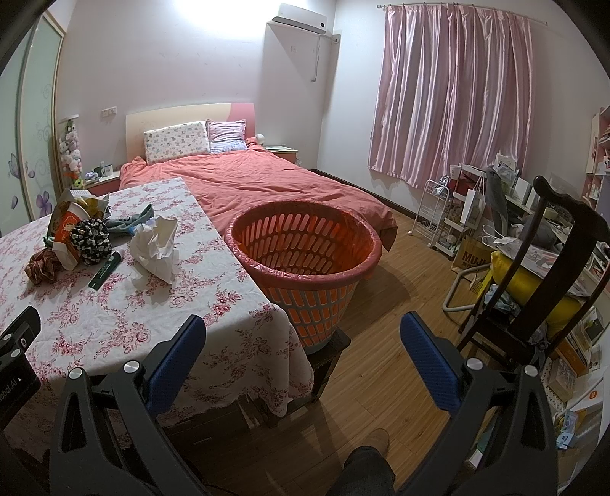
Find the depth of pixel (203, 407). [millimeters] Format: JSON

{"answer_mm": 241}

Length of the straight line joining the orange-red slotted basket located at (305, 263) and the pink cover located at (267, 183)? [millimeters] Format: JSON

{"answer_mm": 992}

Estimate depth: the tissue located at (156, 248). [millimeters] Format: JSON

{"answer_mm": 241}

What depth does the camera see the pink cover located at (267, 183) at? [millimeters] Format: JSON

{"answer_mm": 1439}

